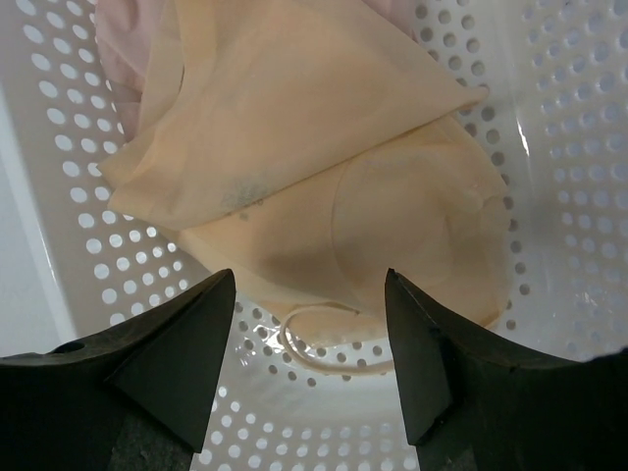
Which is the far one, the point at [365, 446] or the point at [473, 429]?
The point at [365, 446].
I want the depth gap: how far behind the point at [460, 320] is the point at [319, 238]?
~6.5 centimetres.
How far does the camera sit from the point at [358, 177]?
~15.6 centimetres.
